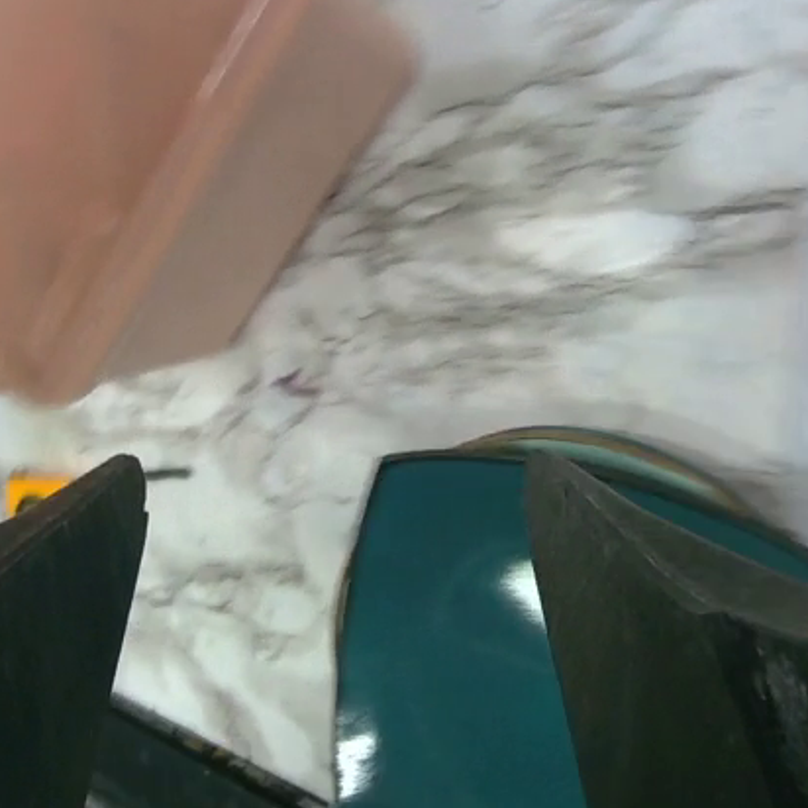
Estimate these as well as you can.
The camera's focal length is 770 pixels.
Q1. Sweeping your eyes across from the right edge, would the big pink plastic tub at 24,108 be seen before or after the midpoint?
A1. after

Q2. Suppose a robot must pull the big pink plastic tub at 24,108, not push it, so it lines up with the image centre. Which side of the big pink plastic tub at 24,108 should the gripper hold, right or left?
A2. right

